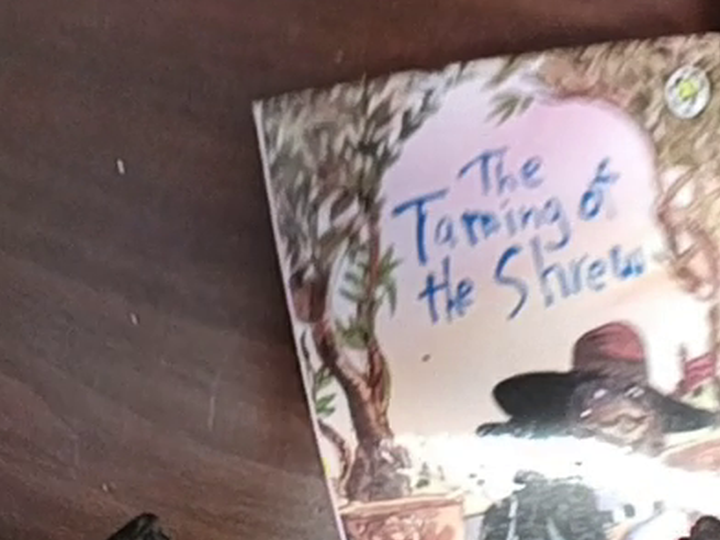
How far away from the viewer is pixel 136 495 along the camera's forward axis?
0.177 metres

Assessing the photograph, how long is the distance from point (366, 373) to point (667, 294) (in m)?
0.084

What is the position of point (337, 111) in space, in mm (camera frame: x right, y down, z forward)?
(-6, -42, 159)

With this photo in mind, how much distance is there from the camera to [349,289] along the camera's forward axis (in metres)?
0.163

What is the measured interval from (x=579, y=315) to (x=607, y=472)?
0.047 m

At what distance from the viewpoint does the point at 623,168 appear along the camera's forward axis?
0.491ft

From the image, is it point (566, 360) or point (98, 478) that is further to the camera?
point (98, 478)

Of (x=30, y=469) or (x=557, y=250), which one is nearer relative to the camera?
(x=557, y=250)

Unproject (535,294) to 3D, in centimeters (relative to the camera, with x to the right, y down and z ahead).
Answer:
(4.6, 0.7, 15.6)

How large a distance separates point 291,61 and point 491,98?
5.6cm

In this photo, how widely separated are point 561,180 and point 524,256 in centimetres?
2.2

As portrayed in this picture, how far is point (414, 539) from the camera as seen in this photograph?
0.167 metres

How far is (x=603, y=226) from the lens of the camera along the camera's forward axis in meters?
0.152

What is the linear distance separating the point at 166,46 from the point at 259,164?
0.149ft

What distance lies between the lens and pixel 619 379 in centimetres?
15.5

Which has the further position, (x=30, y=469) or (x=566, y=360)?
(x=30, y=469)

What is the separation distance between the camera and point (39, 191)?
171mm

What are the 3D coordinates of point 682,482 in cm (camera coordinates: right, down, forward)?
(9.2, 6.3, 15.5)

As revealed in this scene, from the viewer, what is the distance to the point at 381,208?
0.523 feet

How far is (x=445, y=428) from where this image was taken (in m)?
0.163

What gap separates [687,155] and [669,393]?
0.216 ft
